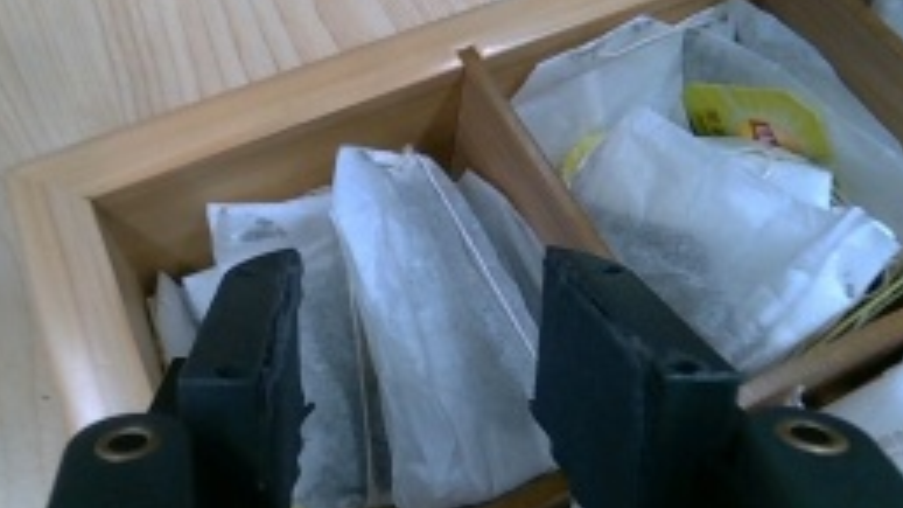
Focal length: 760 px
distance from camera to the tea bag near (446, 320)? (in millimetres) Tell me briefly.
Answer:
From the lens, the tea bag near (446, 320) is about 115 millimetres away.
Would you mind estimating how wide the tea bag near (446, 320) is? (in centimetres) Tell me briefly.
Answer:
The tea bag near (446, 320) measures 2.6 centimetres across.
